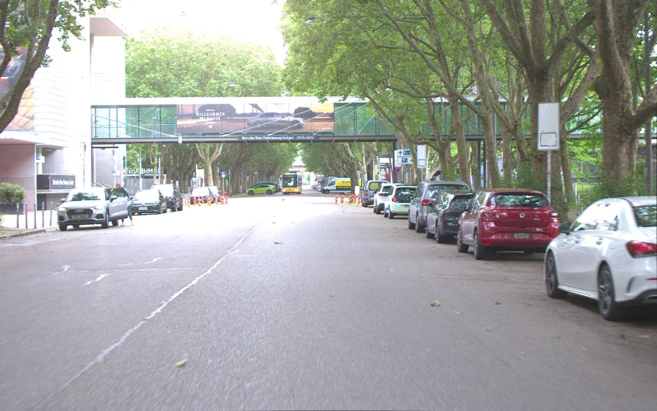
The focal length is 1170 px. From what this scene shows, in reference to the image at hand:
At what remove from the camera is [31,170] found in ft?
245

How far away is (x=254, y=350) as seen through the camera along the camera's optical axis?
11.0m

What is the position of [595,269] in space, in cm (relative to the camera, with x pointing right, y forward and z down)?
(331, 1443, 83)

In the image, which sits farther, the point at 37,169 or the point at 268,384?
the point at 37,169

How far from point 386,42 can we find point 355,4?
574 cm

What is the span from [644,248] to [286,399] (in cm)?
593

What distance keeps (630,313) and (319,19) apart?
41.3 metres

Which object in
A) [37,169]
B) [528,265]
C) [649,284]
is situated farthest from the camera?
[37,169]

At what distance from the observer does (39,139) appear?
6972 cm

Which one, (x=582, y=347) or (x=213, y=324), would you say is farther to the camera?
(x=213, y=324)

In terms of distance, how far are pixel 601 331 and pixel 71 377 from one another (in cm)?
611

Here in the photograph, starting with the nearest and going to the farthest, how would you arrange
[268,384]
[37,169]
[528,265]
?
[268,384], [528,265], [37,169]

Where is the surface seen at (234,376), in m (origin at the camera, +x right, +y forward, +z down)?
(-0.74, 9.42, 1.40)

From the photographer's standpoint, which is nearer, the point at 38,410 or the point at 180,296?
the point at 38,410

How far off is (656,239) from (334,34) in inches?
1699

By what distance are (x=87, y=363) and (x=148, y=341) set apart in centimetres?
139

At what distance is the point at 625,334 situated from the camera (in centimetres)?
1247

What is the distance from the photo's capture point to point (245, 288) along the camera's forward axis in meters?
17.3

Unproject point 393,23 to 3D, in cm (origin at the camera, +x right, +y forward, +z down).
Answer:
(304, 5291, -797)

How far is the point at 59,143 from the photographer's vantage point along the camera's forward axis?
75726mm

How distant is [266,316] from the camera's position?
45.0 feet

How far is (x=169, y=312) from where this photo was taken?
45.9 feet

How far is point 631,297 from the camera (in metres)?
13.0
